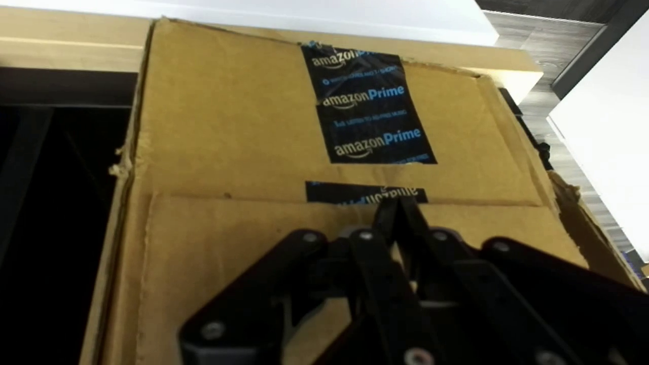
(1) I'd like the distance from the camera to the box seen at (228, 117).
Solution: 18.7 cm
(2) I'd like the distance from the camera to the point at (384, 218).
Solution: 14.6 cm
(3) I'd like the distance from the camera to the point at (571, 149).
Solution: 175.0 cm
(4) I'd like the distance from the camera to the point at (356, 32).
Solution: 35.0 cm
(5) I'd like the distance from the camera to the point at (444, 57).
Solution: 34.0 cm
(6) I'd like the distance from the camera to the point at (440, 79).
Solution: 25.0 cm
